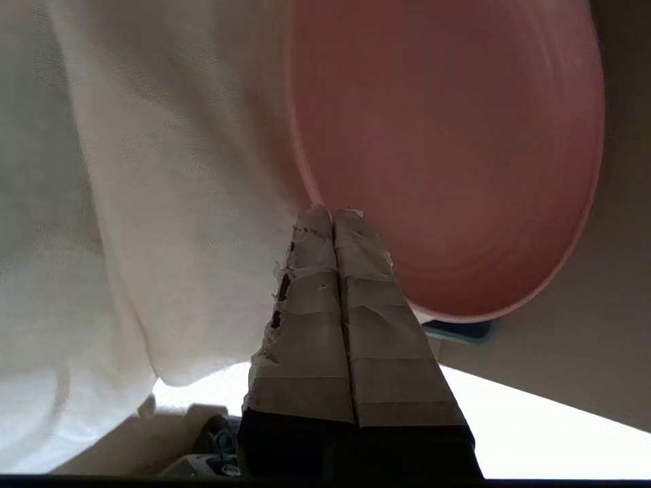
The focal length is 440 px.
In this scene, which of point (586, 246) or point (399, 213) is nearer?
point (399, 213)

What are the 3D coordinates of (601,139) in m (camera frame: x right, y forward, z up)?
(0.148, 0.243, 0.056)

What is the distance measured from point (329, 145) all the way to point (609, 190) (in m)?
0.19

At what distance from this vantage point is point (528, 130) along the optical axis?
24.8 centimetres

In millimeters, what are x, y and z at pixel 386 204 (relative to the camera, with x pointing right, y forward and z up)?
(29, 210, 19)

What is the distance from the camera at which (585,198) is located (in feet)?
0.79

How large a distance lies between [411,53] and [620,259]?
0.17m

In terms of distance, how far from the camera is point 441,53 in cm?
22.6

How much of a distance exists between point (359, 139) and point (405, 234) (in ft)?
0.16

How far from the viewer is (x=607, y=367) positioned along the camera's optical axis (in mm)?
255

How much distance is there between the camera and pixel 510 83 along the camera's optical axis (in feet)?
0.80

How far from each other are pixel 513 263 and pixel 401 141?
0.09 metres

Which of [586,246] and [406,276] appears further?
[586,246]

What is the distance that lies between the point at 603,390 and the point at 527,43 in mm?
197

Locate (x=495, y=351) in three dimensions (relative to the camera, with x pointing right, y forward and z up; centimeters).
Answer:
(11.5, 30.4, -7.3)

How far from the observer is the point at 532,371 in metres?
0.28

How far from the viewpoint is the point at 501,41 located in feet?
0.78

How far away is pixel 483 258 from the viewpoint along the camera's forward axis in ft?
0.76

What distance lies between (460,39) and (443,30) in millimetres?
12

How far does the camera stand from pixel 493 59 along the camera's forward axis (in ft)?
0.79
